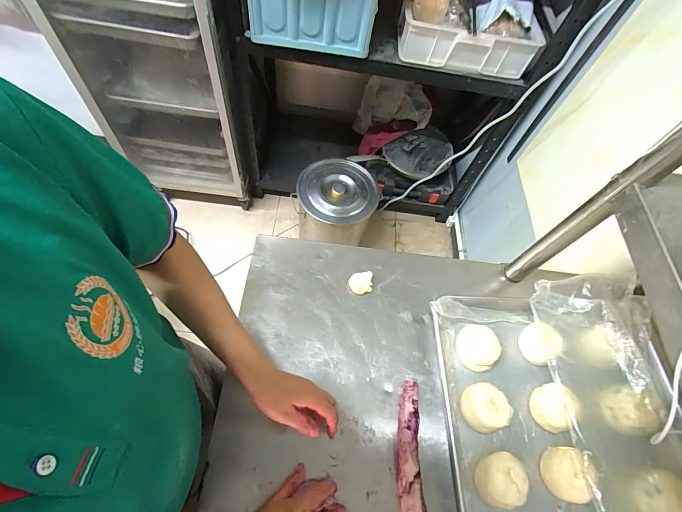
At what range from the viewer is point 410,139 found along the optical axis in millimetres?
1546

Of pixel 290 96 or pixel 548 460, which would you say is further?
pixel 290 96

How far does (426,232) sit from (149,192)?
1.58 meters

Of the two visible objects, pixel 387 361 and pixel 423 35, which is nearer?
pixel 387 361

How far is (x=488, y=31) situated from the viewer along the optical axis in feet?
3.35

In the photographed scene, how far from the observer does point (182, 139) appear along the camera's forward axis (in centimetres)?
140.8

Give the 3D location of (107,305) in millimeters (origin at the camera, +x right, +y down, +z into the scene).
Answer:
(-158, 34, 231)

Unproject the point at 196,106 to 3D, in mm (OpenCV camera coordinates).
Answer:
(-528, -549, 1245)

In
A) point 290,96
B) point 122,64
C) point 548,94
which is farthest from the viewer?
point 290,96

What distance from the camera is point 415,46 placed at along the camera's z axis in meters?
1.06

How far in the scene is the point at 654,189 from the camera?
1.405 feet

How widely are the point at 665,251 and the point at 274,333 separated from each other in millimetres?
537

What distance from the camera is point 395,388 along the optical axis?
1.828ft

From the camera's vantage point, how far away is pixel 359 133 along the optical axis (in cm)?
181.1

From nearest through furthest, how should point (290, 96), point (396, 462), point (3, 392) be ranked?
point (3, 392) < point (396, 462) < point (290, 96)

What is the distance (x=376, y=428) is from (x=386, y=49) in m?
1.15

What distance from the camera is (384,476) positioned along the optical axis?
0.50 m

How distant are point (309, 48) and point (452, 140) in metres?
0.92

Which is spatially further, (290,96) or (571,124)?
(290,96)

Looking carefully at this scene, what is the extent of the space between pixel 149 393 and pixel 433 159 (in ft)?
4.91

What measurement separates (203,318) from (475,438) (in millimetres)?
452

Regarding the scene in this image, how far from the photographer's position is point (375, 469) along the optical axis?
503mm

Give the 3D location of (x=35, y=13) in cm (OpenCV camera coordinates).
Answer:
(-87.7, -69.5, 97.6)
